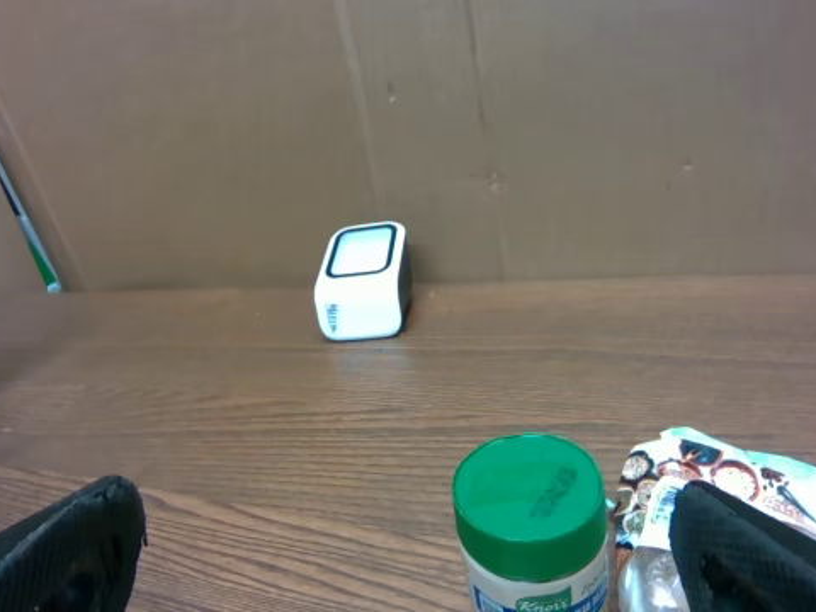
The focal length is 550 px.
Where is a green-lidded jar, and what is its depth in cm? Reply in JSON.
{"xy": [532, 521], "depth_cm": 21.9}
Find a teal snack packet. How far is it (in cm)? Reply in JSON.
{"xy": [791, 493], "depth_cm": 24.6}
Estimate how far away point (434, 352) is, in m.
0.523
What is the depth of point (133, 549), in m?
0.093
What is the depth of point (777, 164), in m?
0.489
